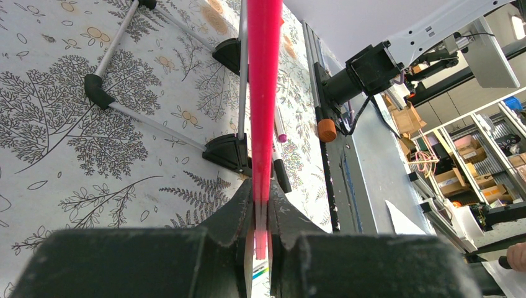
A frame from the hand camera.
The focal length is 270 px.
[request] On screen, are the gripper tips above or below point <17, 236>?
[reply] above
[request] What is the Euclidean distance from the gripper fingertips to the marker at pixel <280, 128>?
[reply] approx. 211 millimetres
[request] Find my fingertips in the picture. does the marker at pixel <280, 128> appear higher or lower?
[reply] higher
